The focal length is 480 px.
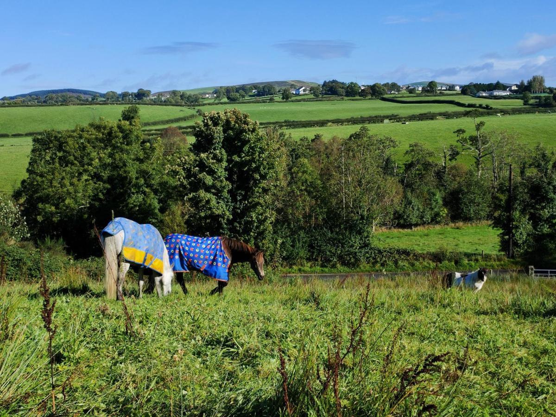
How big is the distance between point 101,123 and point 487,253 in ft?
134

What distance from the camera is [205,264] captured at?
11633 millimetres

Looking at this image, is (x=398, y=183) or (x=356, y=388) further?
(x=398, y=183)

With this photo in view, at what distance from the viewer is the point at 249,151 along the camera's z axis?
106 ft

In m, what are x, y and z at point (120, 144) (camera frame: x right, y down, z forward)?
(-16.19, -6.60, 48.94)

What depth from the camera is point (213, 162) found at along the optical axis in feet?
103

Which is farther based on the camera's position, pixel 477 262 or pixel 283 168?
pixel 283 168

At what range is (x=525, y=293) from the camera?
10812 millimetres

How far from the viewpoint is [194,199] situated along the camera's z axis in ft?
104

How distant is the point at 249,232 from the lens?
3288 cm

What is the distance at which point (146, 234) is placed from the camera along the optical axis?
10.2 meters

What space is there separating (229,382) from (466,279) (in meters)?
9.63

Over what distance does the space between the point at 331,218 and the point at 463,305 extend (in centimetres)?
4130

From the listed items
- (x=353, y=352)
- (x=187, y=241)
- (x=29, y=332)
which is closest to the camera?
(x=353, y=352)

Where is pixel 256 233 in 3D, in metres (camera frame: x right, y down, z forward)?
(-1.48, 1.74, 33.47)

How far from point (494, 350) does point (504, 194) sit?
129 ft

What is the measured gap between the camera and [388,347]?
580cm

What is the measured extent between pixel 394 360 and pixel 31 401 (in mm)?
3313

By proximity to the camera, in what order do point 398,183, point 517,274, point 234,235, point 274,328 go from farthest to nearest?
point 398,183, point 234,235, point 517,274, point 274,328

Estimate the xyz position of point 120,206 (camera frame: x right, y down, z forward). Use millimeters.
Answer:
(-15545, -160, 47000)

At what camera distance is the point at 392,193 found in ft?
169

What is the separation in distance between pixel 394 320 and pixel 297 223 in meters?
40.9

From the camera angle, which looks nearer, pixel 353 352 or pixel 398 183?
pixel 353 352
